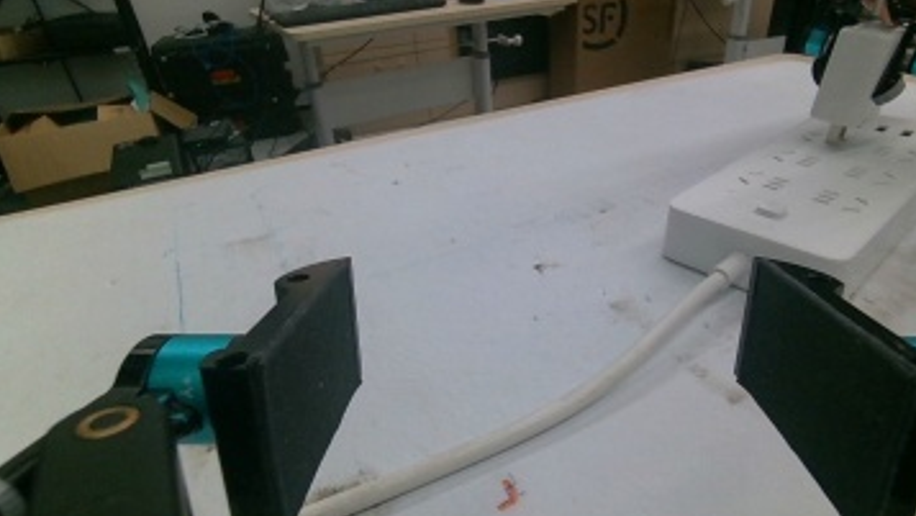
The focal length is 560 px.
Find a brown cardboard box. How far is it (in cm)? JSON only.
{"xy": [611, 32], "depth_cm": 250.3}
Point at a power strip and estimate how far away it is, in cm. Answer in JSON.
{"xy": [814, 204], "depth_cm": 27.0}
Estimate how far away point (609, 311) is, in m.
0.257
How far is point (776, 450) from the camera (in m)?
0.187
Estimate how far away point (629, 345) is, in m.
0.236
